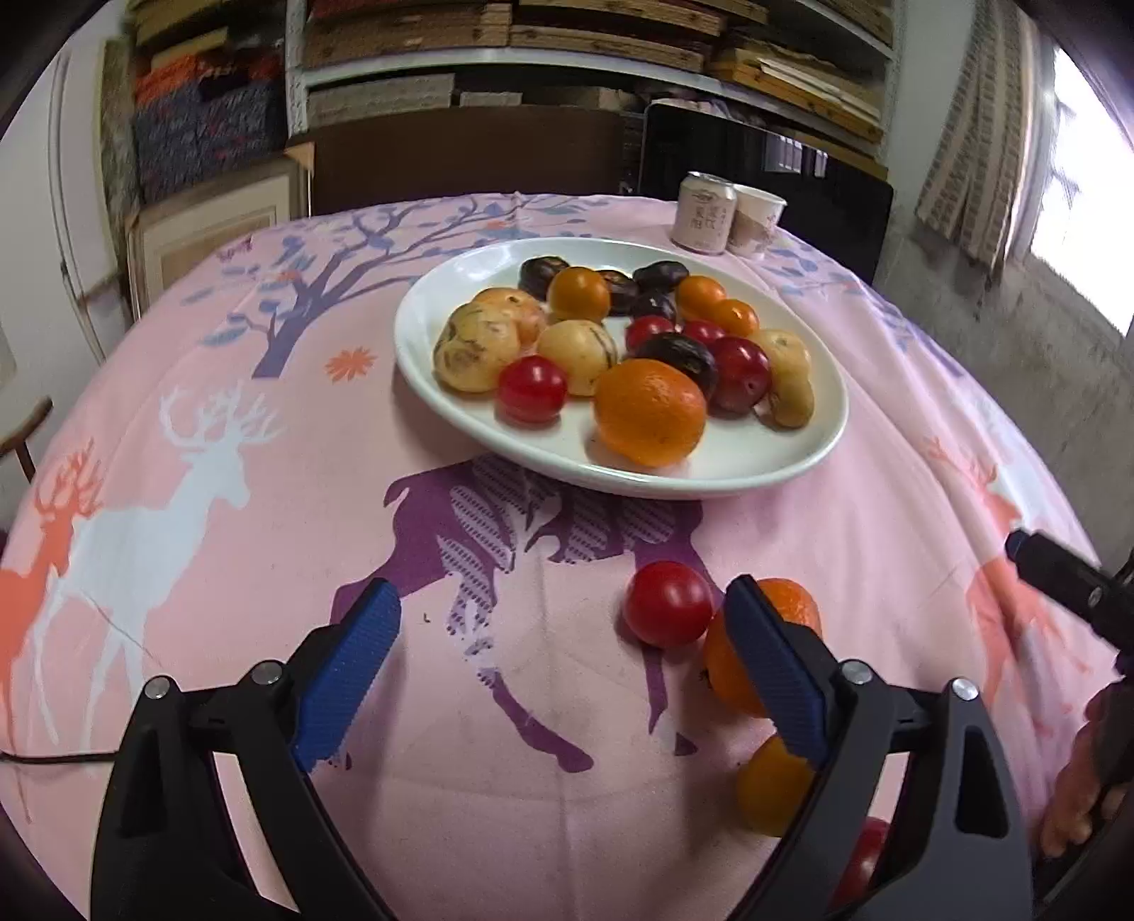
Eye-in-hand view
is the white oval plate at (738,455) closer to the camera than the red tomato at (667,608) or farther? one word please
farther
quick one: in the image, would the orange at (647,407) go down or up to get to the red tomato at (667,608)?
down
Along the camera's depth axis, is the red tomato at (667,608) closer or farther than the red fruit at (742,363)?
closer
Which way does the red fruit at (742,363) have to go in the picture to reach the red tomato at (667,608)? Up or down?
down
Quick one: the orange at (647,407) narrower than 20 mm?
no
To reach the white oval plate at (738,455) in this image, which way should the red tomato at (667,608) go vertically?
up
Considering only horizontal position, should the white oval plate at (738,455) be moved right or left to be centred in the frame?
left
